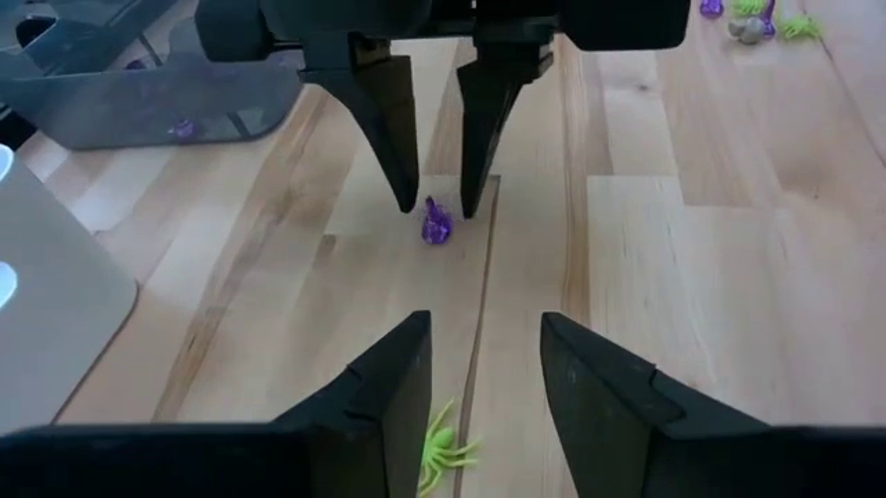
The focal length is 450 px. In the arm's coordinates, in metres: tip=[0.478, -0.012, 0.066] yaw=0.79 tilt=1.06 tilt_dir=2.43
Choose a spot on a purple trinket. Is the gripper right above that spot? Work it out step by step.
Purple trinket: at (438, 219)
Going straight down, the gripper lands at: (500, 427)
Offset right in the image ~ -0.021 m
Offset up in the image ~ 0.097 m
Image right, in the arm's axes = (cos(yaw), sin(yaw)) = (cos(0.79), sin(0.79)) = (0.704, 0.710)
Image up, in the arm's axes = (-sin(yaw), cos(yaw)) = (-0.710, 0.704)
Move = offset right * image right + offset up * image up = -0.021 * (0.704, 0.710) + 0.097 * (-0.710, 0.704) = (-0.084, 0.053) m
Target = tip + move = (0.478, -0.012) + (-0.084, 0.053) = (0.394, 0.041) m
Distance to move = sqrt((-0.084)**2 + 0.053**2) = 0.099 m
Lined up (within 0.02 m)? 0.099 >= 0.02, so no
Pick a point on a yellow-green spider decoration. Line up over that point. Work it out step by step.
Yellow-green spider decoration: at (440, 457)
Going straight down, the gripper lands at: (500, 427)
Offset right in the image ~ -0.021 m
Offset up in the image ~ -0.010 m
Image right, in the arm's axes = (cos(yaw), sin(yaw)) = (cos(0.79), sin(0.79)) = (0.704, 0.710)
Image up, in the arm's axes = (-sin(yaw), cos(yaw)) = (-0.710, 0.704)
Move = offset right * image right + offset up * image up = -0.021 * (0.704, 0.710) + (-0.010) * (-0.710, 0.704) = (-0.008, -0.022) m
Target = tip + move = (0.478, -0.012) + (-0.008, -0.022) = (0.470, -0.034) m
Distance to move = sqrt((-0.008)**2 + (-0.022)**2) = 0.023 m
Lined up to begin with (within 0.02 m)? 0.023 >= 0.02, so no
